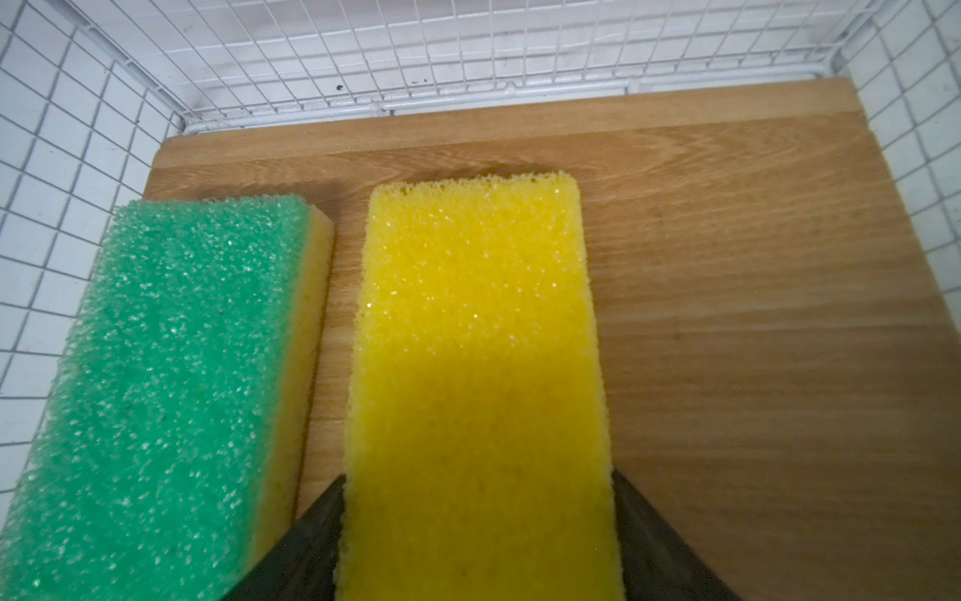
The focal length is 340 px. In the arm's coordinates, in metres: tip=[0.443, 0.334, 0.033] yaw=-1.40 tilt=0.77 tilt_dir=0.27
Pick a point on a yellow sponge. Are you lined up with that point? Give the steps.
Yellow sponge: at (476, 338)
Going straight down, the gripper lands at: (475, 488)
Error right in the picture ≈ 0.002 m
Error up in the picture ≈ 0.037 m
Picture right, in the arm's axes = (cos(yaw), sin(yaw)) = (cos(-1.40), sin(-1.40)) = (0.170, -0.985)
Picture up, in the arm's axes = (-sin(yaw), cos(yaw)) = (0.985, 0.170)
Move = error right × picture right + error up × picture up = 0.002 × (0.170, -0.985) + 0.037 × (0.985, 0.170) = (0.037, 0.004) m
New position = tip + move = (0.443, 0.334) + (0.037, 0.004) = (0.480, 0.338) m
Distance to move = √(0.037² + 0.004²) = 0.037 m
Lined up (within 0.02 m)? 0.037 ≥ 0.02, so no
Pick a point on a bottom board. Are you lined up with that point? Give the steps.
Bottom board: at (754, 312)
Going straight down, the gripper lands at: (475, 488)
Error right in the picture ≈ 0.090 m
Error up in the picture ≈ 0.047 m
Picture right, in the arm's axes = (cos(yaw), sin(yaw)) = (cos(-1.40), sin(-1.40)) = (0.170, -0.985)
Picture up, in the arm's axes = (-sin(yaw), cos(yaw)) = (0.985, 0.170)
Move = error right × picture right + error up × picture up = 0.090 × (0.170, -0.985) + 0.047 × (0.985, 0.170) = (0.062, -0.081) m
New position = tip + move = (0.443, 0.334) + (0.062, -0.081) = (0.505, 0.253) m
Distance to move = √(0.062² + (-0.081)²) = 0.102 m
Lined up (within 0.02 m)? 0.102 ≥ 0.02, so no
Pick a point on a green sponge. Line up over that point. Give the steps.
Green sponge: at (176, 364)
Going straight down, the gripper lands at: (475, 488)
Error right in the picture ≈ -0.087 m
Error up in the picture ≈ 0.032 m
Picture right, in the arm's axes = (cos(yaw), sin(yaw)) = (cos(-1.40), sin(-1.40)) = (0.170, -0.985)
Picture up, in the arm's axes = (-sin(yaw), cos(yaw)) = (0.985, 0.170)
Move = error right × picture right + error up × picture up = -0.087 × (0.170, -0.985) + 0.032 × (0.985, 0.170) = (0.017, 0.091) m
New position = tip + move = (0.443, 0.334) + (0.017, 0.091) = (0.460, 0.425) m
Distance to move = √(0.017² + 0.091²) = 0.093 m
Already lined up (within 0.02 m)? 0.093 ≥ 0.02, so no
